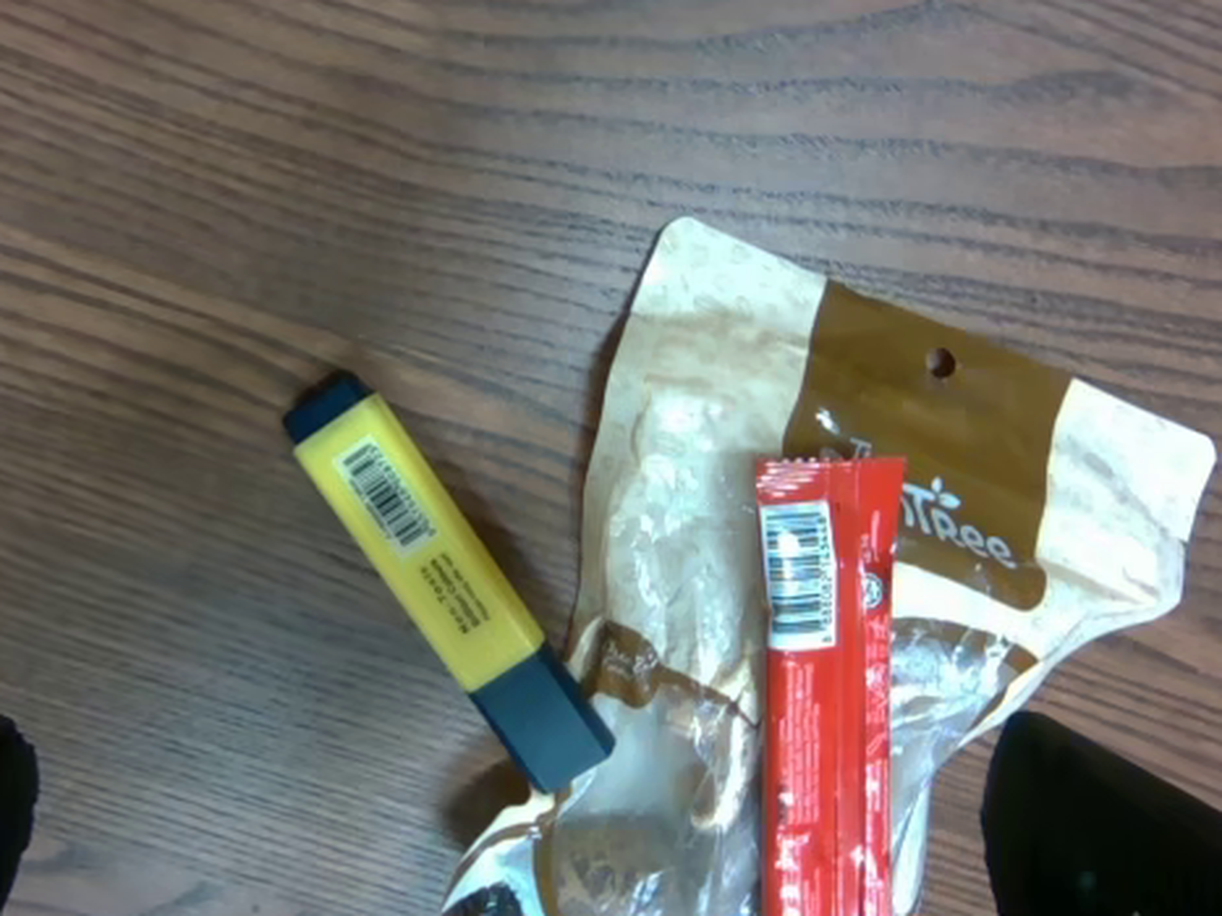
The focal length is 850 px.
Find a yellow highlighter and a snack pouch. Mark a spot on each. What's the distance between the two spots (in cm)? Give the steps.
Yellow highlighter: at (365, 464), depth ≈ 20.4 cm
Snack pouch: at (773, 367), depth ≈ 20.2 cm
Offset in the image plane ≈ 10.0 cm
Depth offset = 20.4 - 20.2 = 0.2 cm
Straight-line distance = sqrt(offset in the image plane^2 + depth offset^2) = sqrt(10.0^2 + 0.2^2) = 10.0 cm
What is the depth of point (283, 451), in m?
0.219
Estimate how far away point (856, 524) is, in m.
0.186
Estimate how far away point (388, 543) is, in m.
0.206
